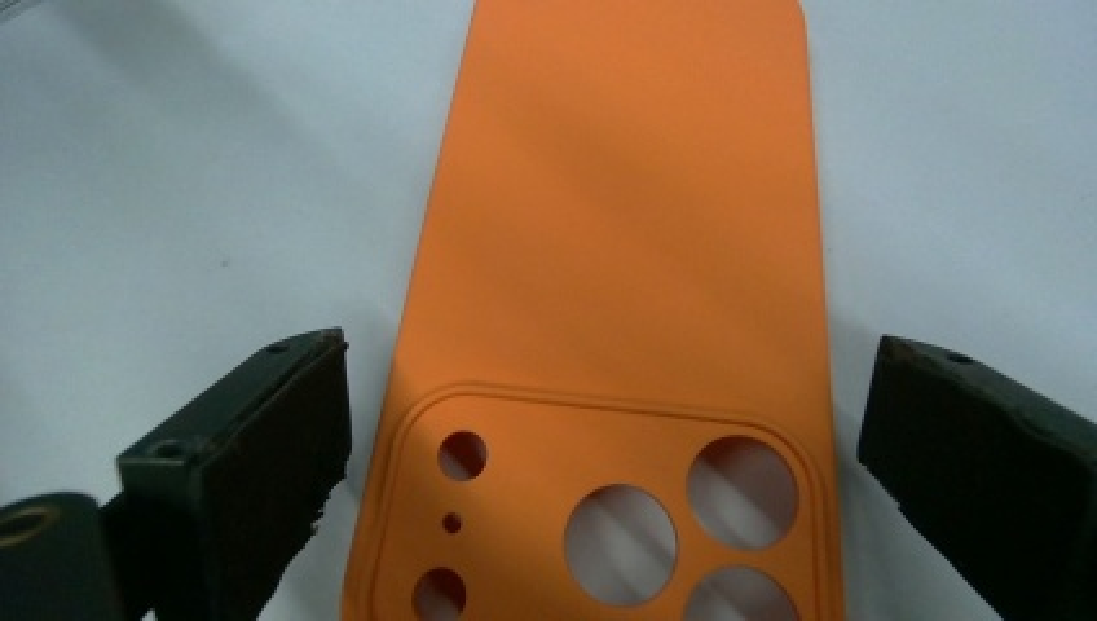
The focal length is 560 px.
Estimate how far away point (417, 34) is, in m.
0.141
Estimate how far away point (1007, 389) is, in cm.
6.5
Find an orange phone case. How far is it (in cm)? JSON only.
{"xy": [611, 345], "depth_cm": 9.6}
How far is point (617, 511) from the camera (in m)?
0.090
